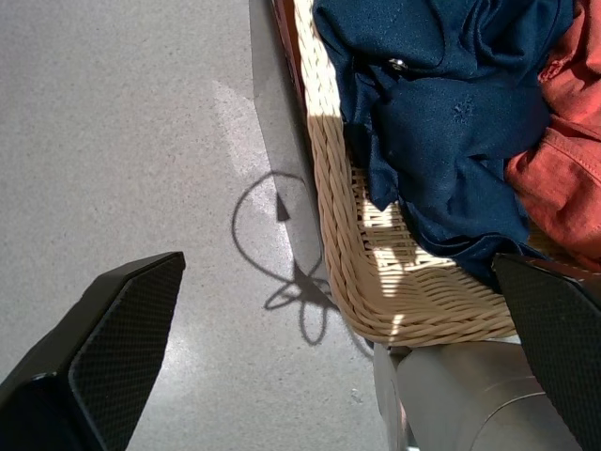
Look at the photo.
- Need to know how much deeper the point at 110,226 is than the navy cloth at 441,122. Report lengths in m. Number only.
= 0.457
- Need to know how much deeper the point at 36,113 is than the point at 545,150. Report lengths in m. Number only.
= 0.420
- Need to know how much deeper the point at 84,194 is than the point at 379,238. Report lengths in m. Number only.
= 0.398
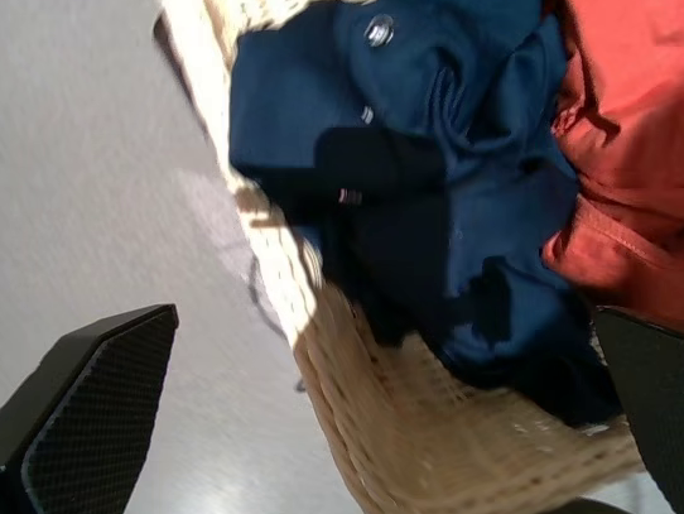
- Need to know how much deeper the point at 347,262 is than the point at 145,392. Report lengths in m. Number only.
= 0.133
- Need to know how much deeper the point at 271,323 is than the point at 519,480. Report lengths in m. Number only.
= 0.428
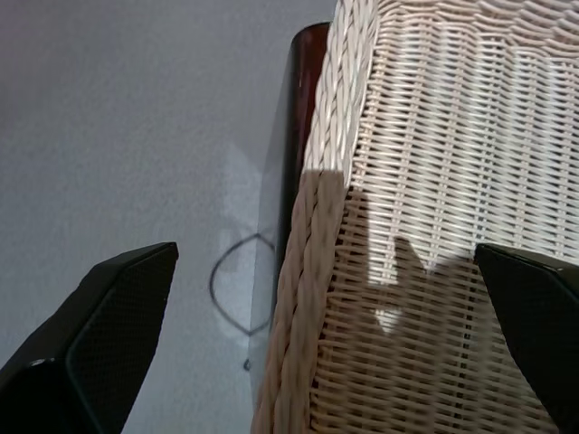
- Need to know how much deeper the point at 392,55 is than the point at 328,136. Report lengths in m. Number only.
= 0.056
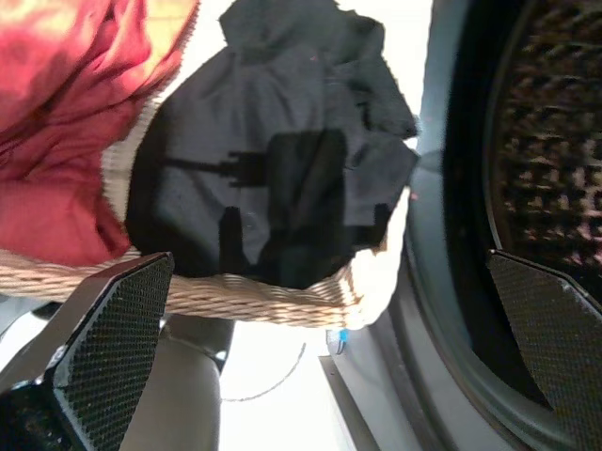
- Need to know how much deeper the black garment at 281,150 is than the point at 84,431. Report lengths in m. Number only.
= 0.179
